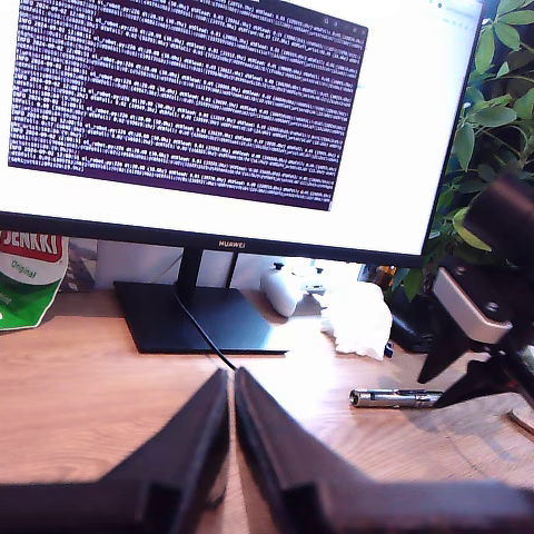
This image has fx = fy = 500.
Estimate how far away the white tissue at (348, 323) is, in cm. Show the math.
Physical size ≈ 9.2 cm
Opposite edges: (321, 327), (391, 317)
Apparent size = √((391 - 321)² + (327 - 317)²) = 71 px
Distance from the camera = focal length × physical size / apparent size = 500 × 9.2 / 71 = 64.8 cm
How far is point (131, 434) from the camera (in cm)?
40.6
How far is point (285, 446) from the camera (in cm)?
9.0
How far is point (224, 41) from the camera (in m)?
0.495
